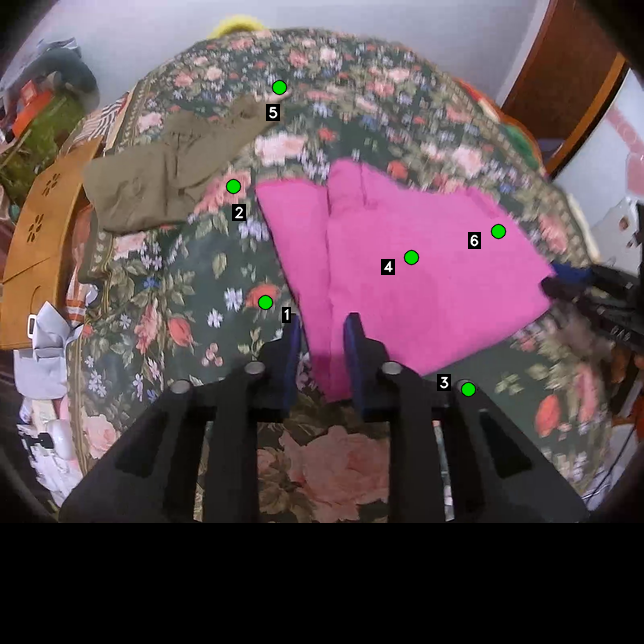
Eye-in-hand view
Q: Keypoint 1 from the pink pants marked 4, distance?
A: about 10.0 cm
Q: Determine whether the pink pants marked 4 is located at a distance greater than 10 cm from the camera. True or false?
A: true
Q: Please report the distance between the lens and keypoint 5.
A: about 42.0 cm
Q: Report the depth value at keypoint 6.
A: about 19.7 cm
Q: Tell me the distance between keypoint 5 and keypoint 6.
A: about 47.7 cm
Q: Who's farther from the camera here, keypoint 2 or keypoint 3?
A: keypoint 2
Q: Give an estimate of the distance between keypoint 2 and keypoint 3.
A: about 22.3 cm
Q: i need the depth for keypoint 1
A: about 15.9 cm
